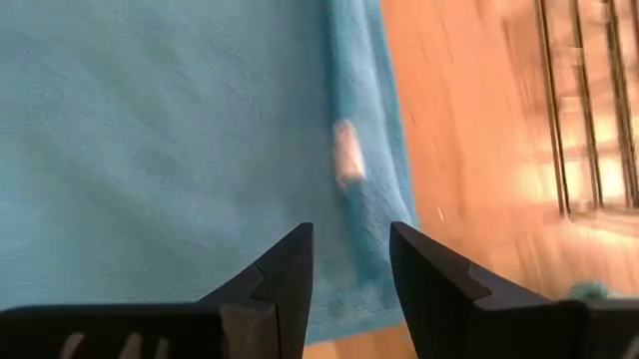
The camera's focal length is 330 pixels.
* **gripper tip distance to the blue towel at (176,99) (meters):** 0.09
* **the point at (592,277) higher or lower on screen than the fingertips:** lower
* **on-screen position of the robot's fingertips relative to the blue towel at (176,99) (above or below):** below
